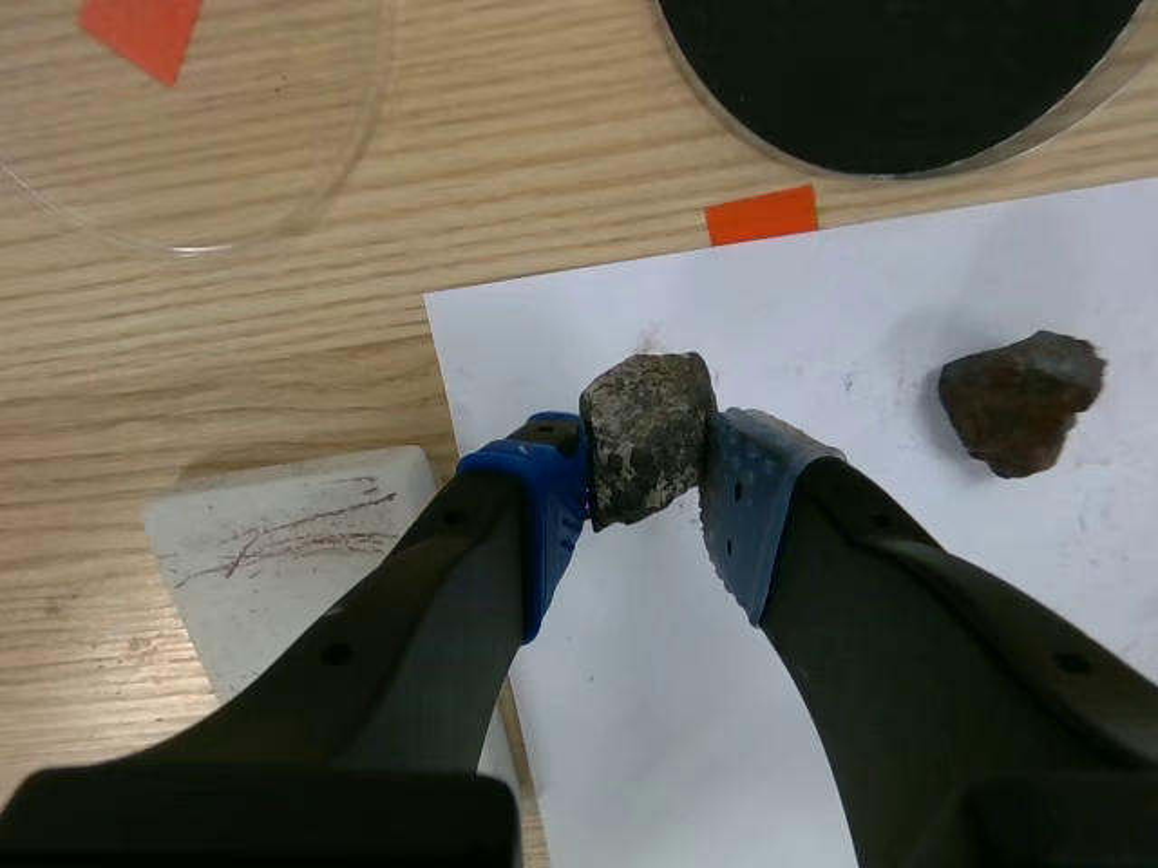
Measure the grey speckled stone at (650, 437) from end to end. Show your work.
Physical size ≈ 3.0 cm
Edge pixels: (643, 354), (658, 511)
Apparent size = √((658 − 643)² + (511 − 354)²) = 158 px
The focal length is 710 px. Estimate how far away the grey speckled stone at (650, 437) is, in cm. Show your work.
Depth = focal length × physical size ÷ apparent size = 710 × 3.0 ÷ 158 = 13.5 cm
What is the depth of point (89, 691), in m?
0.180
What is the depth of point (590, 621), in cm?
16.4
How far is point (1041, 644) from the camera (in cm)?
7.2
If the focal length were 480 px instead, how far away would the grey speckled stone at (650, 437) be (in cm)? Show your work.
Depth = focal length × physical size ÷ apparent size = 480 × 3.0 ÷ 158 = 9.1 cm
